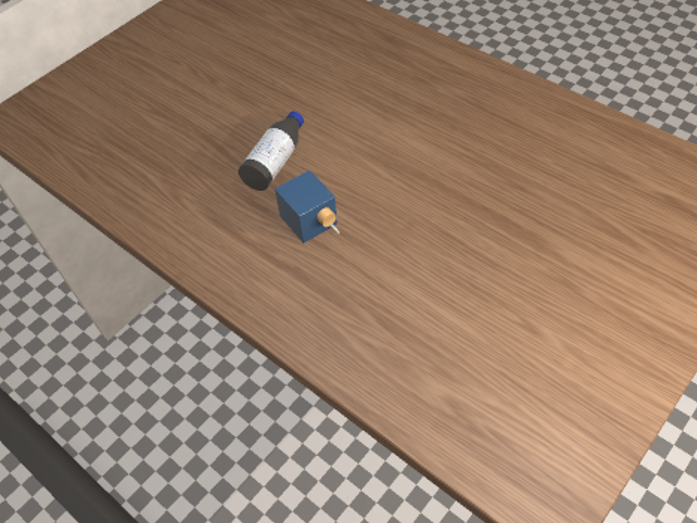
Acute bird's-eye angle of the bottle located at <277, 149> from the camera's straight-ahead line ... 28 degrees
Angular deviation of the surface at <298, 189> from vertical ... 90 degrees
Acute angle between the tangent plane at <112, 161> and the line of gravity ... 90 degrees
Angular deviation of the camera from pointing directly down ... 37 degrees
